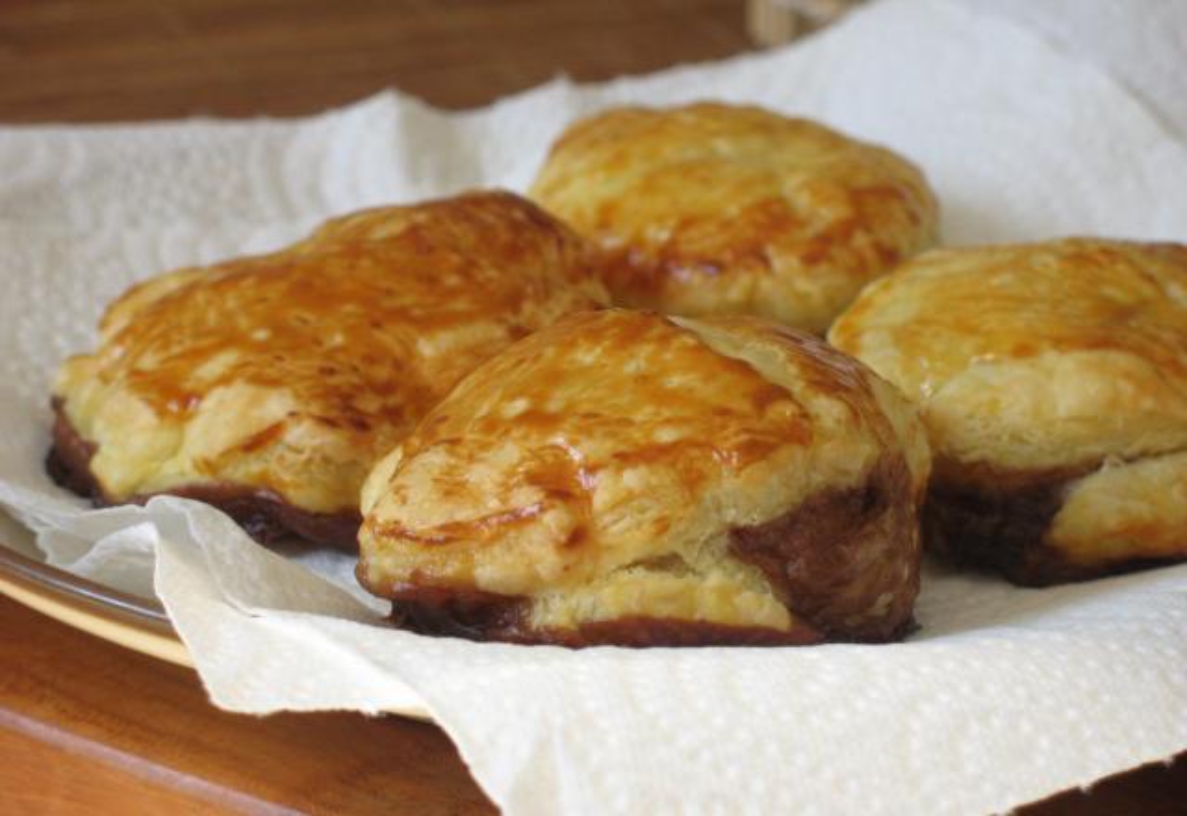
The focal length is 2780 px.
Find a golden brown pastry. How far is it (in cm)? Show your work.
Position in the image: (653, 494)
Edge pixels: (364, 505), (926, 477)
Size in pixels = √((926 − 364)² + (505 − 477)²) = 563 px
Physical size ≈ 7.8 cm
Distance from the camera = focal length × physical size / size in pixels = 2780 × 7.8 / 563 = 38.5 cm
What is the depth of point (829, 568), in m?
0.387
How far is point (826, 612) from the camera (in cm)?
39.1
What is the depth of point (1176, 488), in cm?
42.6
